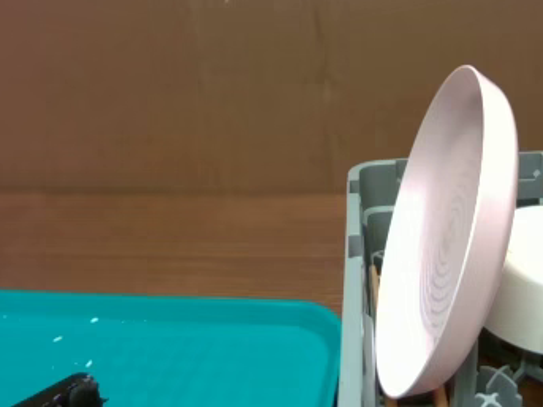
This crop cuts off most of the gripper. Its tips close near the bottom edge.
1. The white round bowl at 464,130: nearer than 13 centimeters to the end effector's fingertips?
Nope
